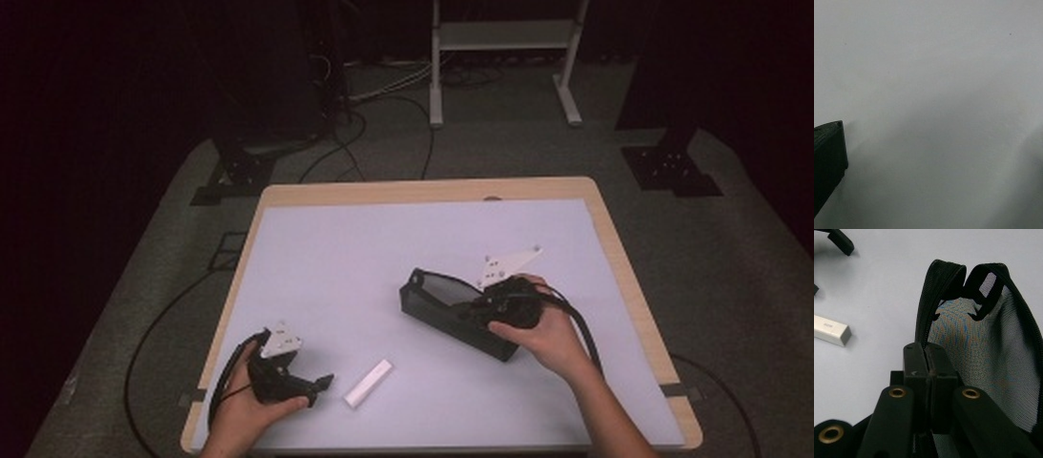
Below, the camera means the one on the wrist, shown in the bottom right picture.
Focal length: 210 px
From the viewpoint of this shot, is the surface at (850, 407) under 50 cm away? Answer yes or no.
yes
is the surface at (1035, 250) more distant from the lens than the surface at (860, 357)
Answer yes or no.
yes
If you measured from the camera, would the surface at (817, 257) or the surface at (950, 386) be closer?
surface at (950, 386)
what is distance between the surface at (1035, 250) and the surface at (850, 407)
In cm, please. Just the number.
33.6
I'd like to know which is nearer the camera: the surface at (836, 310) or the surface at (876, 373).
surface at (876, 373)
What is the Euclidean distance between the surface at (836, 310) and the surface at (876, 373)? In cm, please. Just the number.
10.7
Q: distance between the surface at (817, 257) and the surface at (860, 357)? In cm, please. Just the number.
21.3
